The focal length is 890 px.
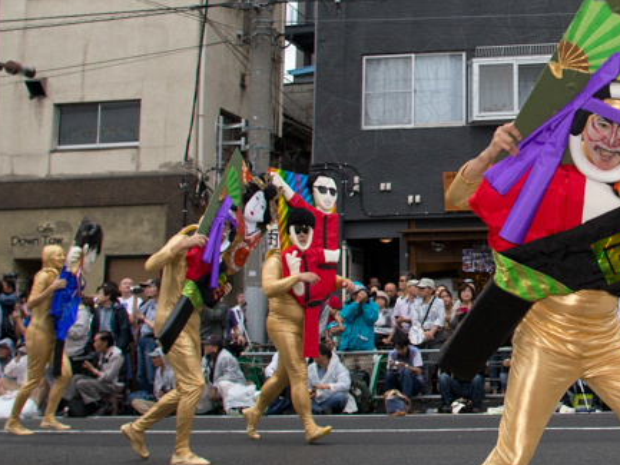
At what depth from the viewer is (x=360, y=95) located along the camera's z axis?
19.7 m

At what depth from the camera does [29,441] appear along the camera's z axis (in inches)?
363

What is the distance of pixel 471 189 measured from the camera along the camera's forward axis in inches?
151

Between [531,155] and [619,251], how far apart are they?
563 millimetres

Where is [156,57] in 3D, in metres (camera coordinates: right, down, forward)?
(-3.43, -3.95, 20.67)

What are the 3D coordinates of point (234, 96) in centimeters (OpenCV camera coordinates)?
(-182, -332, 2211)

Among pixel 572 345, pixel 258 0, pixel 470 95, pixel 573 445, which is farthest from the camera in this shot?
pixel 470 95

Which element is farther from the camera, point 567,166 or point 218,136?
point 218,136

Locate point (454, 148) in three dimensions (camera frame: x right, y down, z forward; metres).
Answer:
(3.11, -1.81, 18.96)

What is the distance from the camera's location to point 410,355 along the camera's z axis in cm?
1235

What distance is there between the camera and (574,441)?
24.4ft

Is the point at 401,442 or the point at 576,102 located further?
the point at 401,442

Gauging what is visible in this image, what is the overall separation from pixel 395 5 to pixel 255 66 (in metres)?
5.75

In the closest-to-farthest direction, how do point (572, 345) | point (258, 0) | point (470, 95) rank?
1. point (572, 345)
2. point (258, 0)
3. point (470, 95)

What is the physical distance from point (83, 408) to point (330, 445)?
5673 millimetres

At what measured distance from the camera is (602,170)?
3.73 metres

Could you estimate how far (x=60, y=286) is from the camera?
963 cm

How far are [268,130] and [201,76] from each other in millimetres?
6071

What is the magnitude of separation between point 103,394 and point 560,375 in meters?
9.93

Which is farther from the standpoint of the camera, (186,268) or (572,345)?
(186,268)

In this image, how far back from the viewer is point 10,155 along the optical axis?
2127cm

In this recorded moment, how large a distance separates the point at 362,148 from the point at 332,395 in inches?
349

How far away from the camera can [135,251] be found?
2001cm
